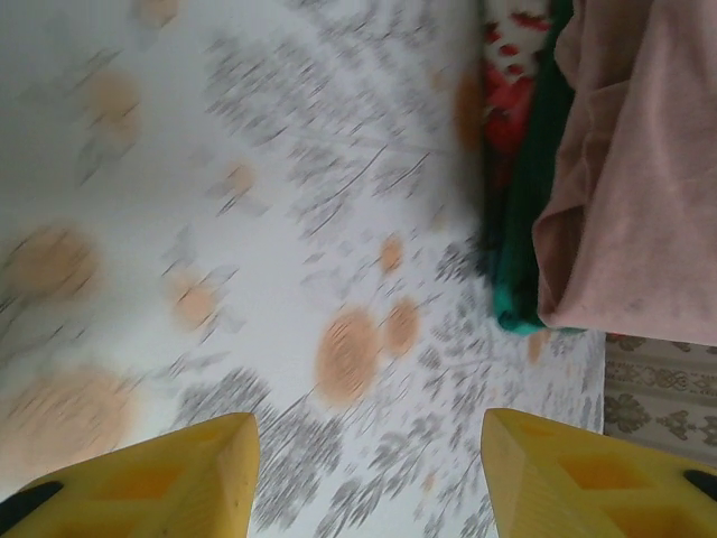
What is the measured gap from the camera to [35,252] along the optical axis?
99 millimetres

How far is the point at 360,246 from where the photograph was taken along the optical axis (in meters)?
0.19

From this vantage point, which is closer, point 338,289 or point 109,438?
point 109,438

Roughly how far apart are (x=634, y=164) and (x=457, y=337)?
134 mm

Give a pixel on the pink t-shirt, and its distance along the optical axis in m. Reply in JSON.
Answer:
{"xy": [639, 191], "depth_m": 0.192}

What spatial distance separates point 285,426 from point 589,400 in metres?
0.56

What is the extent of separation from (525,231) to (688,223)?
8.5 centimetres

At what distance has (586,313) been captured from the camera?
0.738ft

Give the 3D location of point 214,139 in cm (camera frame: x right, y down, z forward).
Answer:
(-4.6, -4.0, 13.4)

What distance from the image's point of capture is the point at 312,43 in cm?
16.5

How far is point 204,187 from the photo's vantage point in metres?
0.13

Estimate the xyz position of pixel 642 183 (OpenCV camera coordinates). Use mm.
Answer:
(123, -38, 190)

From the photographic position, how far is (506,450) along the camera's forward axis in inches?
3.09

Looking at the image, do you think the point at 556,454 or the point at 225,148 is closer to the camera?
the point at 556,454

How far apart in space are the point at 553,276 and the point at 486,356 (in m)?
0.09

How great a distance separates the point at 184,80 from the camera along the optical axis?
12.6 centimetres

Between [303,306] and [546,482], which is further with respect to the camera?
[303,306]

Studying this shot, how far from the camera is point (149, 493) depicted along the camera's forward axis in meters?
0.07
